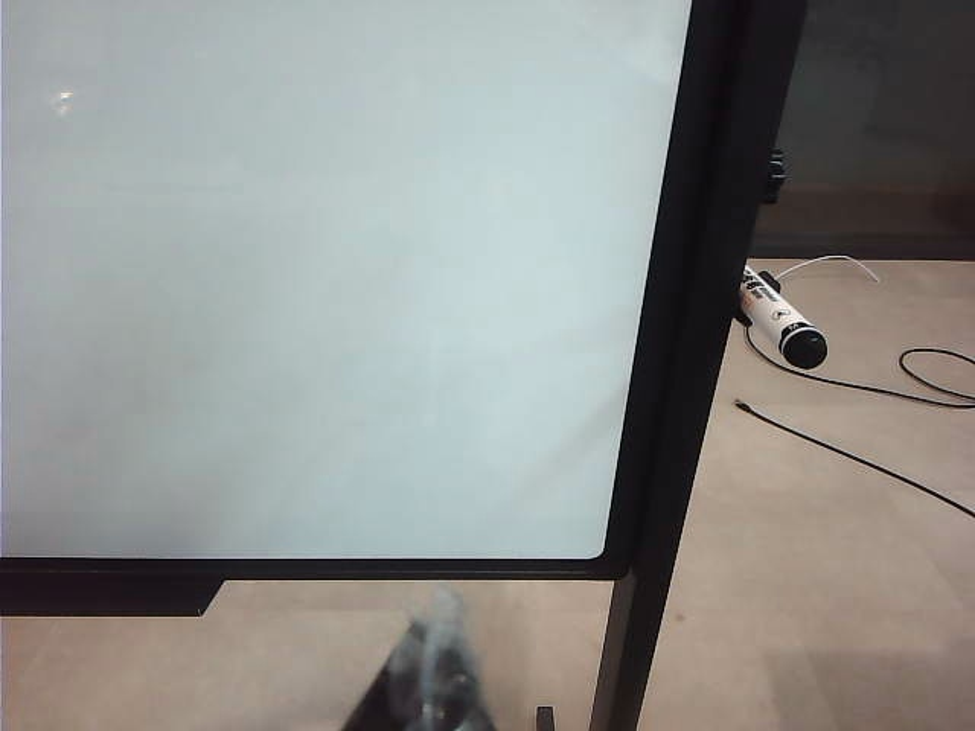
The true width of the pen is 14 mm.
